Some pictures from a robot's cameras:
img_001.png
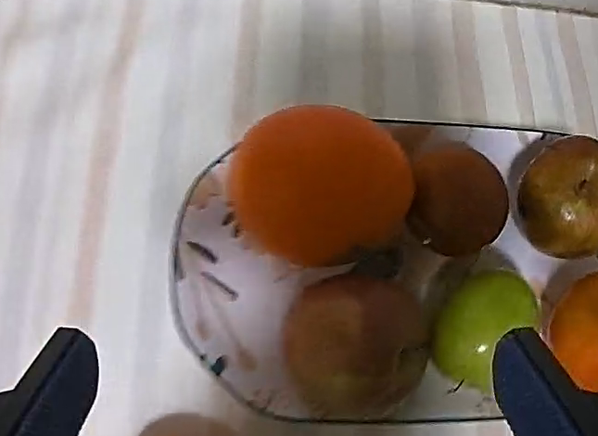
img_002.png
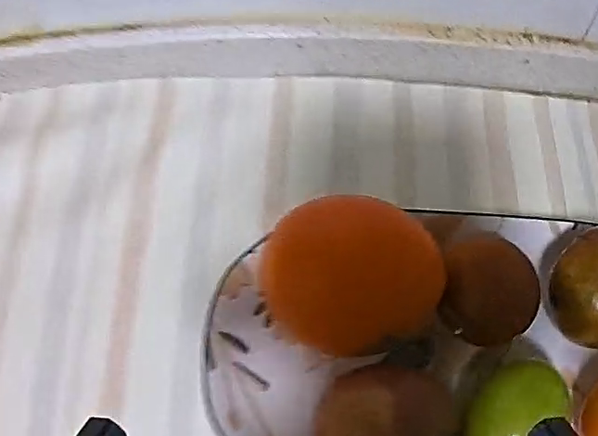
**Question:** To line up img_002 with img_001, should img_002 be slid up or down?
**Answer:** up

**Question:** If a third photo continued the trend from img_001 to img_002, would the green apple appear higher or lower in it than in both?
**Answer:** lower

